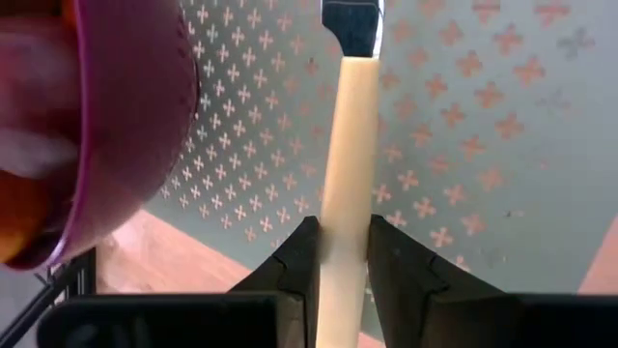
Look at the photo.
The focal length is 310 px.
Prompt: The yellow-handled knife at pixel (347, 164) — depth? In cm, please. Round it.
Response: I'd say 9 cm.

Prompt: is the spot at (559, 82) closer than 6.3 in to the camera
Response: Yes.

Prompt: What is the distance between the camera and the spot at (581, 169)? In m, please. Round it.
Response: Close to 0.09 m.

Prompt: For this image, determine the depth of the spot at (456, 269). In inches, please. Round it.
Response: It's roughly 3 in from the lens.

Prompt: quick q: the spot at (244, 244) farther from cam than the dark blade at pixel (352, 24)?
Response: Yes.

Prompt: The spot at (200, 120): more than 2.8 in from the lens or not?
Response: Yes.

